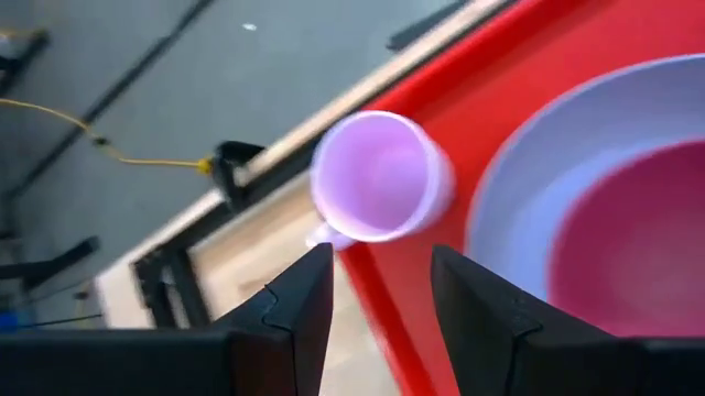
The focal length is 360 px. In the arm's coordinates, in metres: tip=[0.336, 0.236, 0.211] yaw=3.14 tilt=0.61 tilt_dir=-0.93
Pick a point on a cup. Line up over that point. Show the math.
Cup: pixel (379, 175)
Where the gripper would land: (464, 251)
Gap right in the image ~ -0.067 m
Gap up in the image ~ 0.067 m
Image right, in the arm's axes = (cos(yaw), sin(yaw)) = (cos(3.14), sin(3.14)) = (-1.000, 0.002)
Image up, in the arm's axes = (-sin(yaw), cos(yaw)) = (-0.002, -1.000)
Move = gap right * image right + gap up * image up = -0.067 * (-1.000, 0.002) + 0.067 * (-0.002, -1.000) = (0.067, -0.067) m
Target = tip + move = (0.336, 0.236) + (0.067, -0.067) = (0.403, 0.169) m
Length of the move = sqrt(0.067**2 + (-0.067)**2) = 0.095 m
Lined up before moving (within 0.02 m)? 0.095 >= 0.02, so no
